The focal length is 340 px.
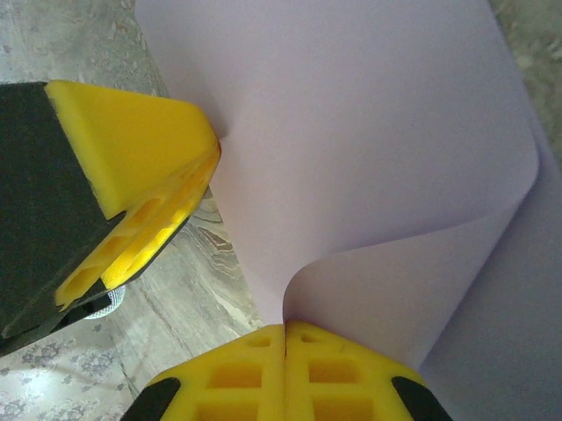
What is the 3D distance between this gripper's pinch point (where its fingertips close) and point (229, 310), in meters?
0.061

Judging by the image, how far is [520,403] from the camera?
0.061 metres

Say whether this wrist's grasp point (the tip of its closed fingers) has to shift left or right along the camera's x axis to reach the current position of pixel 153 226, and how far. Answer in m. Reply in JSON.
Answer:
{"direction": "left", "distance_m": 0.042}

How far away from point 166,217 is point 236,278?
0.038 metres

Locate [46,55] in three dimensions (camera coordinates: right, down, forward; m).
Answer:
(-0.194, -0.128, 0.279)

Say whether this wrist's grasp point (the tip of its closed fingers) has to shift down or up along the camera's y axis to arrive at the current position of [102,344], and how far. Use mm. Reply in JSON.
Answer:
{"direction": "down", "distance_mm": 190}

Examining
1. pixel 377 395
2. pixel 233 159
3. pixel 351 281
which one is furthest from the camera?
pixel 233 159

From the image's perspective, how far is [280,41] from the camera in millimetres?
78

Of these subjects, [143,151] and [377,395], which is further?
[143,151]

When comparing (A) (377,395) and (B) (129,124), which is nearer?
(A) (377,395)

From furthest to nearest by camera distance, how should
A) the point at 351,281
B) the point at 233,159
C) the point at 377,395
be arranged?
the point at 233,159 → the point at 351,281 → the point at 377,395

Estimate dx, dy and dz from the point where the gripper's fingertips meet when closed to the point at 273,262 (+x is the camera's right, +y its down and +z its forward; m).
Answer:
(-0.004, -0.019, 0.017)

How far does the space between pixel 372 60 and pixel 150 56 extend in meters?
0.102

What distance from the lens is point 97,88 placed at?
8.1cm

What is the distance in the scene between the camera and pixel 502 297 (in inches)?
2.26

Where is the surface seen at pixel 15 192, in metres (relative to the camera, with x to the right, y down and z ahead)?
(-0.059, -0.004, 0.075)

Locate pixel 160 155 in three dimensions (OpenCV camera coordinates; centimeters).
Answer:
(-3.1, -1.4, 8.7)

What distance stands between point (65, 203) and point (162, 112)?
3.4cm

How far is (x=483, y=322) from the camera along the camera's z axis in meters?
0.061

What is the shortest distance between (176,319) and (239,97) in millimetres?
171

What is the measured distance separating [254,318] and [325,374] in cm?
6.5

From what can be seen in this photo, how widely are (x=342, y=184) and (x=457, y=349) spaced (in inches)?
1.61

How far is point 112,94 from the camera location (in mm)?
84

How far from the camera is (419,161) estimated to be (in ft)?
0.204

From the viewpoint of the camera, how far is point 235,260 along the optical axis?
0.130 meters

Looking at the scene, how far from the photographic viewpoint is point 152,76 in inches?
5.36

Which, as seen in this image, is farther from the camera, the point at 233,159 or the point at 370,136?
the point at 233,159
